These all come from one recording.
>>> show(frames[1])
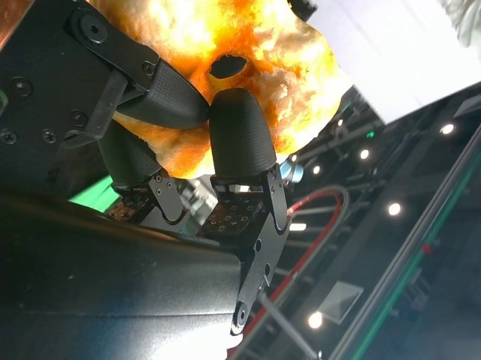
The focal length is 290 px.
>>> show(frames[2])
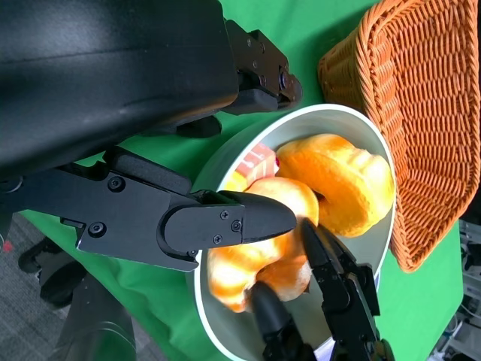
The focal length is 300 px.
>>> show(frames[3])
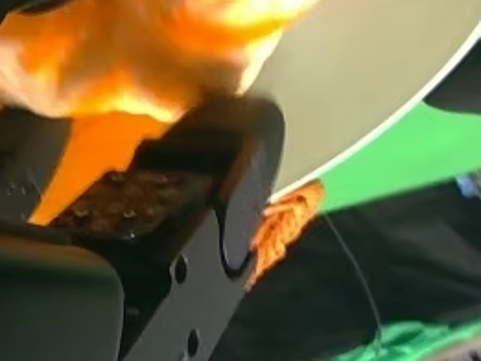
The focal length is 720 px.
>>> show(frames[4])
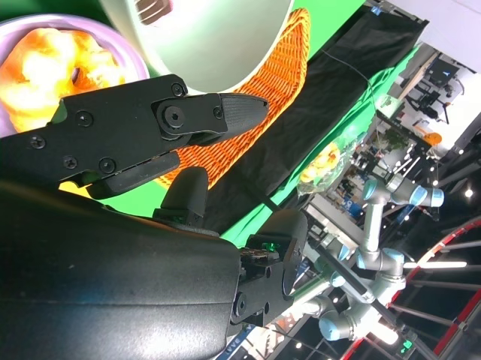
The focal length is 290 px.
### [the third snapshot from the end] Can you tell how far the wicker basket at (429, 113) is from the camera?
39 centimetres

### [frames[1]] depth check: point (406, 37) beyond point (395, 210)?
no

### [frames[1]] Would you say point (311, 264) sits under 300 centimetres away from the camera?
no

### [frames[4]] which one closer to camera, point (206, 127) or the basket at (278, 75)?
point (206, 127)

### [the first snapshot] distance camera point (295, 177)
126 centimetres

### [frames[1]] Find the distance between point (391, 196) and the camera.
376 centimetres

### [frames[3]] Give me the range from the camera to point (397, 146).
61 centimetres

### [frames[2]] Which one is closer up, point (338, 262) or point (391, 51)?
point (338, 262)

